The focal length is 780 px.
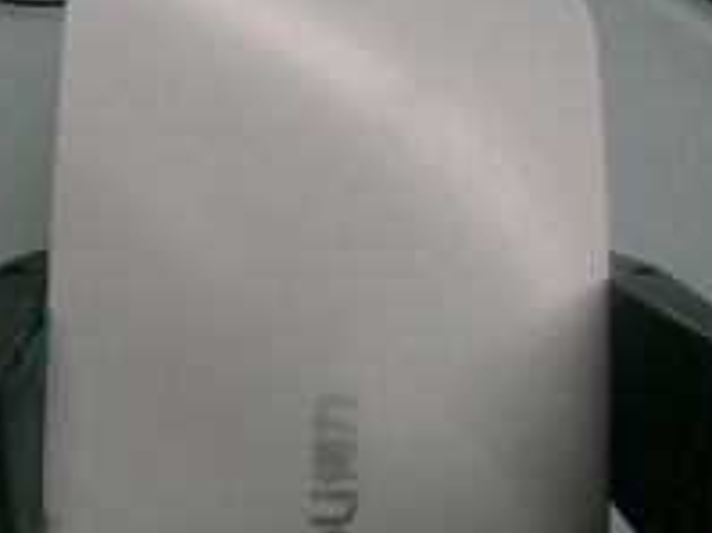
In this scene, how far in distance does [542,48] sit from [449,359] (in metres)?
0.04

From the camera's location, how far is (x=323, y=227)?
8.8cm

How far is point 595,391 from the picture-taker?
92 millimetres

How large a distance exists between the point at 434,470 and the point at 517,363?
0.60 inches

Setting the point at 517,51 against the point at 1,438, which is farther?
the point at 517,51

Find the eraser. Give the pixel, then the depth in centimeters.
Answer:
(323, 209), 8.8 centimeters

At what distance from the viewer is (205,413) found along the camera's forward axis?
0.08 m

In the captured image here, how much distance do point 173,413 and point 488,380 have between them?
0.04 metres

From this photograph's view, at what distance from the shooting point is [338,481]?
8.5 cm

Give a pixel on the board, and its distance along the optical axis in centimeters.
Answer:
(330, 277), 8.7 centimeters

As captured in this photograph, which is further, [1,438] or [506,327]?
[506,327]

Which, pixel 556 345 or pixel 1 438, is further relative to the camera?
pixel 556 345

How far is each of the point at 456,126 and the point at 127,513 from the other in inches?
2.24

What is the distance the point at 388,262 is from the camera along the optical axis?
8.9 centimetres

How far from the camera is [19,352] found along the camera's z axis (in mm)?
75

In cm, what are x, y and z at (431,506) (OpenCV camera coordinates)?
(0.8, 2.6, 8.7)

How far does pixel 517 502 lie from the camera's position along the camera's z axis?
0.291 ft

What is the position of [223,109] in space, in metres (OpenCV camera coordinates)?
(-0.015, -0.018, 0.087)

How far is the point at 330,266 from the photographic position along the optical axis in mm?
87
